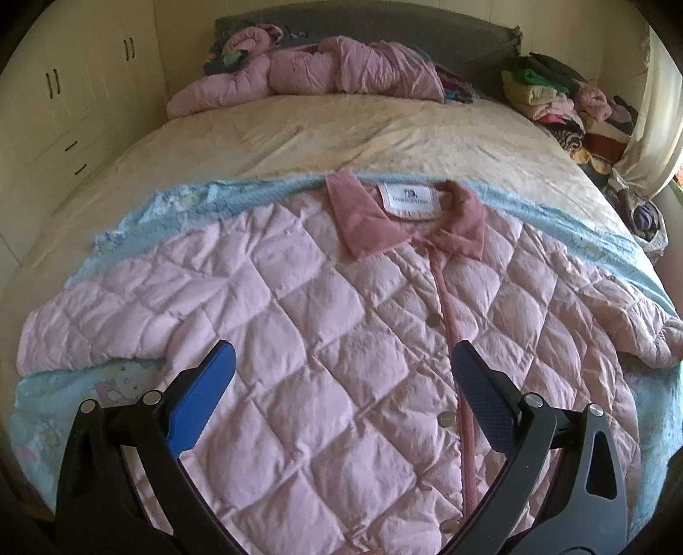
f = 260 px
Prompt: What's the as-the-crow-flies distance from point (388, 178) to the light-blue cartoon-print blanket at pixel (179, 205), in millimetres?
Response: Around 394 mm.

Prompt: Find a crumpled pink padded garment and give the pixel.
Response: (325, 68)

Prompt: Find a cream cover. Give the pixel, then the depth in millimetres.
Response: (342, 137), 611 mm

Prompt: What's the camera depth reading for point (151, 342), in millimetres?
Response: Around 215 mm.

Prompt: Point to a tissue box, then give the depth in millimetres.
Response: I can't tell, because I don't see any tissue box.

